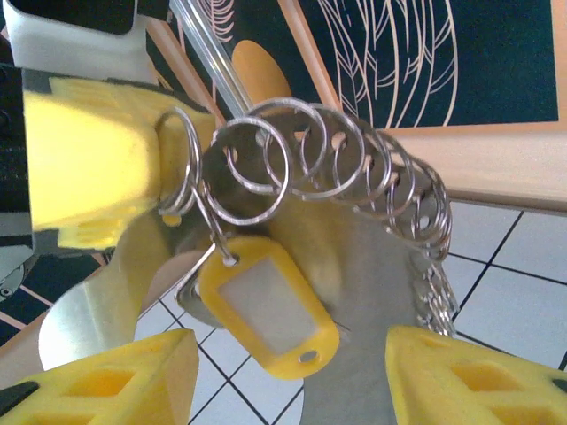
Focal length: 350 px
Q: If I'm looking through this camera, how far away is the spot at pixel x=67, y=266? [m]
A: Roughly 0.655 metres
Q: If I'm looking through this camera, how far away is the spot at pixel x=102, y=369? [m]
A: Roughly 0.071 metres
Q: If I'm looking through this camera, how far away is the spot at pixel x=230, y=164? [m]
A: Roughly 0.084 metres
Q: If I'm looking through this camera, how far away is the spot at pixel x=215, y=18? [m]
A: Roughly 0.678 metres
Q: If I'm looking through this camera, how far away is the spot at pixel x=501, y=178? [m]
A: Roughly 0.474 metres
